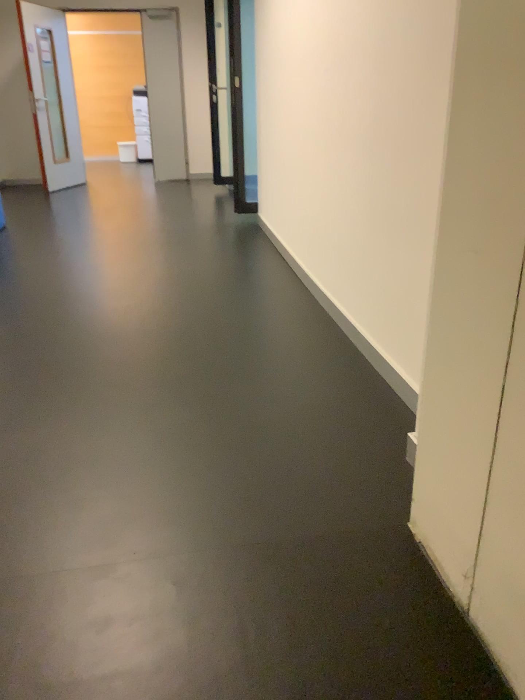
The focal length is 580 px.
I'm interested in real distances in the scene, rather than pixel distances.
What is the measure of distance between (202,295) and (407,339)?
146cm

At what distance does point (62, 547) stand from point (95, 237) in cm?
346

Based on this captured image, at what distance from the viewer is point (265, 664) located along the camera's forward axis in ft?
3.47

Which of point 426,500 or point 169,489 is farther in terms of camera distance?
point 169,489

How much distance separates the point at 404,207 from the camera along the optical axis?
1833mm

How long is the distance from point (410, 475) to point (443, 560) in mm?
340

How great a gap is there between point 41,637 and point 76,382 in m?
1.15

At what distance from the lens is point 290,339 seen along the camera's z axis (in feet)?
8.25

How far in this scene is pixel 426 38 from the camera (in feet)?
5.12

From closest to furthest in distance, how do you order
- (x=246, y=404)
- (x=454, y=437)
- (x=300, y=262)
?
(x=454, y=437) → (x=246, y=404) → (x=300, y=262)

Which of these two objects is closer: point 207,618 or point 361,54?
point 207,618

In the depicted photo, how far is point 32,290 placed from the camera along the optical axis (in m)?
3.25

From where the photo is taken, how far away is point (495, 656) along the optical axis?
1023 mm

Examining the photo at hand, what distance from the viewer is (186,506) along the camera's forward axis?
4.87ft

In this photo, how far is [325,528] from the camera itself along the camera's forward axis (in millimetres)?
1393

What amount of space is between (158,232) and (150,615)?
3757mm

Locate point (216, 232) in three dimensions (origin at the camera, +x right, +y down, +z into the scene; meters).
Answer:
(-0.35, -0.86, 4.54)

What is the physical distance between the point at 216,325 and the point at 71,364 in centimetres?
68

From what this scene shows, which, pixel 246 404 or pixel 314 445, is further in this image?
pixel 246 404

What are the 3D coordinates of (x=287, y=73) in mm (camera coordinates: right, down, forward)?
(150, -1566, 3393)

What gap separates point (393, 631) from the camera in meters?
1.11

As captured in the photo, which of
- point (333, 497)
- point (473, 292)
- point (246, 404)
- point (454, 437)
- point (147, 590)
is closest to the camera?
point (473, 292)

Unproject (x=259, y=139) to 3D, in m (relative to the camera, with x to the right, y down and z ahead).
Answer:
(-0.01, -1.53, 4.38)
